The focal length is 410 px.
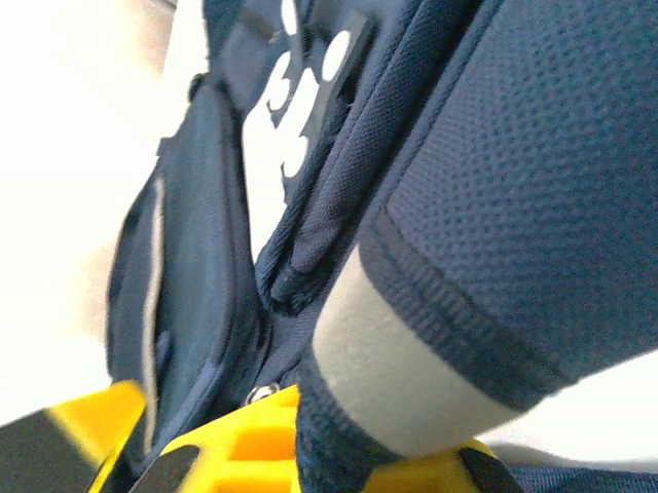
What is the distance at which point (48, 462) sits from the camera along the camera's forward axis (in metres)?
0.17

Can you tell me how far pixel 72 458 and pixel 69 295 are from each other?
17.66 inches

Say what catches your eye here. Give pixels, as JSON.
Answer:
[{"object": "bag", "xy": [206, 257]}]

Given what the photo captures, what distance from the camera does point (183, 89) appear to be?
0.48 metres

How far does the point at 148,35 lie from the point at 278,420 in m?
0.68

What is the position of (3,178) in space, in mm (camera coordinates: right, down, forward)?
(-395, -87, 487)

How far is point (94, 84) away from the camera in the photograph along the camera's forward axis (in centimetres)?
54.8

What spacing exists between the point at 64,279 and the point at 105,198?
12.3 cm

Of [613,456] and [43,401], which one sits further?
[43,401]

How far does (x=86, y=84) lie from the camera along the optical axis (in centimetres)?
54.2

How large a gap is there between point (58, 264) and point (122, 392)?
427 mm

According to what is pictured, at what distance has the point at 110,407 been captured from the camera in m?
0.19

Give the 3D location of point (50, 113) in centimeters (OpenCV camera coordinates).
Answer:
(-35.8, -17.6, 51.6)

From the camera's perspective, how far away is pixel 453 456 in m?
0.06

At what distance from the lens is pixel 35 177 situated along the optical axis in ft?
1.67

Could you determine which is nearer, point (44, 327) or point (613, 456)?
point (613, 456)

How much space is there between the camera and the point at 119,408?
7.44 inches

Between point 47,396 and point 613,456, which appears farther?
point 47,396
